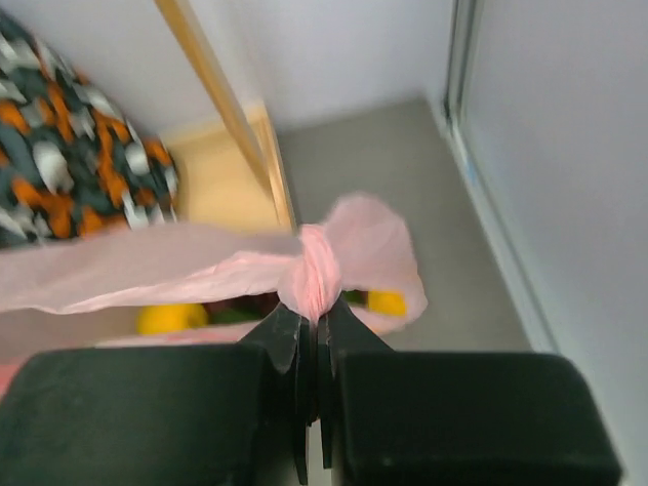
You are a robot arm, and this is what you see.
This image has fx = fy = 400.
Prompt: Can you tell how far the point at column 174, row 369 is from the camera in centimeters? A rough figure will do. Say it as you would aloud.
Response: Three centimetres

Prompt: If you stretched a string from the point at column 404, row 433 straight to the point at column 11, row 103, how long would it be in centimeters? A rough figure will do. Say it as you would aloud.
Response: Fifty-eight centimetres

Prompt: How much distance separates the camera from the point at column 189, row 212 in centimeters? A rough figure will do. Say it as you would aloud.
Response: Sixty centimetres

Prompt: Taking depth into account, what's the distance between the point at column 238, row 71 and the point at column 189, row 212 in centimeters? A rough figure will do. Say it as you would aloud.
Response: Twenty-two centimetres

